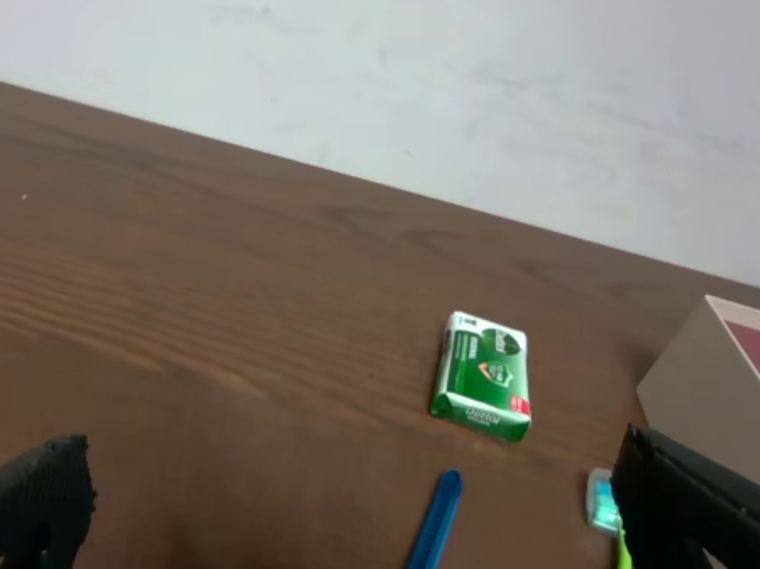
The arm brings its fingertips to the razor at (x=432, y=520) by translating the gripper 4.5 cm to the right, 16.4 cm down and 12.0 cm forward.
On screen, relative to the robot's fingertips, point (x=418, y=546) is lower.
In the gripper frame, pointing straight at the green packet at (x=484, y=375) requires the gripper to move down.
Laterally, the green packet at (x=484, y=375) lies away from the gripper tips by 8.9 cm to the right.
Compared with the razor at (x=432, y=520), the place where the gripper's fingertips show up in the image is higher.
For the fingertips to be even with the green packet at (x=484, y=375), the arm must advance 20.8 cm.
